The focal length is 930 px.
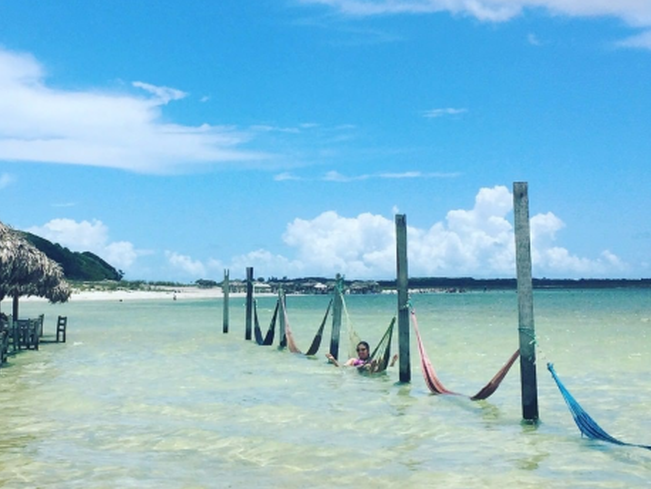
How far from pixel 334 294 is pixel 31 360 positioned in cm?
691

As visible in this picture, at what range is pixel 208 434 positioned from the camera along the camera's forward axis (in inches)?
399

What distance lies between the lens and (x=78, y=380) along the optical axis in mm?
15628

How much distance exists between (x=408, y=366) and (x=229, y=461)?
295 inches

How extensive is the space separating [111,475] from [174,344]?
1960 cm

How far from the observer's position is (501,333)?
38.3m

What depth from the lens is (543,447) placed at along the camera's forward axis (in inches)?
395

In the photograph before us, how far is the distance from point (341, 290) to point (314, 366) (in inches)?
82.7

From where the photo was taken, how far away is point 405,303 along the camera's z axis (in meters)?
16.2

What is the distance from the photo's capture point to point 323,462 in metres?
8.74

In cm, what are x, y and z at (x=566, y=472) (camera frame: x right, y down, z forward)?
(213, 206, 870)

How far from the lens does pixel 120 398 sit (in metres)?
13.1

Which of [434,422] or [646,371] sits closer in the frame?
[434,422]

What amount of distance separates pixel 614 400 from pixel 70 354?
41.2 ft

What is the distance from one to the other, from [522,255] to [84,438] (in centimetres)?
557

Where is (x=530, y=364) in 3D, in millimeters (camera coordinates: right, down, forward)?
(2396, 1439, 11459)

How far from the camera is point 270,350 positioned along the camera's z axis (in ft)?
82.4

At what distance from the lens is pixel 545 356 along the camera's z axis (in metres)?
25.8

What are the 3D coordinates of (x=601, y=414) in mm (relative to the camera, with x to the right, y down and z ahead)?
(3798, 2387, 13593)
